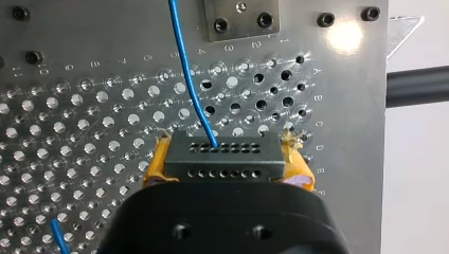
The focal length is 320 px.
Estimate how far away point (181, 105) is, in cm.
24.5
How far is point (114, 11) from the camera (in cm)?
22.5
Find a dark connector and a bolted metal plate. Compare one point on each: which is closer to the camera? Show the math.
Dark connector: at (222, 156), depth ≈ 12.1 cm
Bolted metal plate: at (240, 18), depth ≈ 22.2 cm
Comparison: 12.1 < 22.2
Closer to the camera: dark connector
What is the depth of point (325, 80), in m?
0.236
